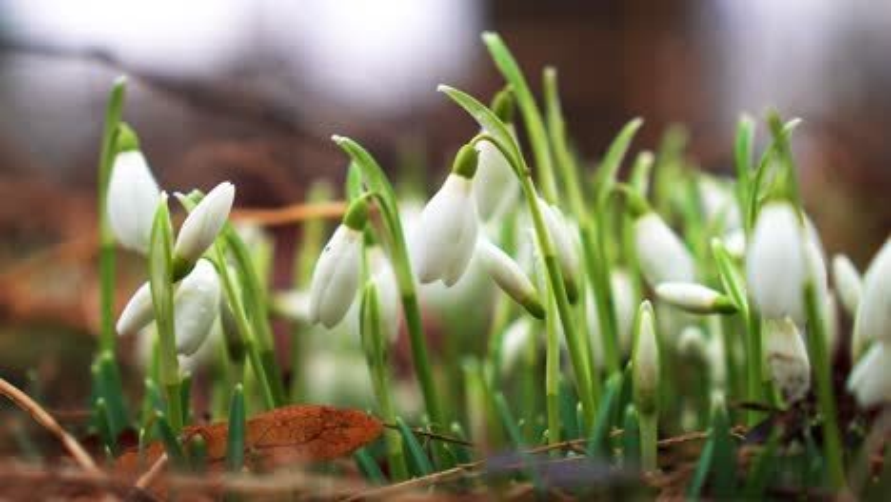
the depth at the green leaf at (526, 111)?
~38.7 cm.
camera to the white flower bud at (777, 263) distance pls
~30.0 cm.
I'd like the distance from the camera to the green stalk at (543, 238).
~34.1 cm.
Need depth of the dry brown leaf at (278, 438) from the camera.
~34.1 cm.
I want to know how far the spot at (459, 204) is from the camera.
~33.4 cm.
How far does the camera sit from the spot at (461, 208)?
~33.4 cm.
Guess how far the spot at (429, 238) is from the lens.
~33.3 cm.
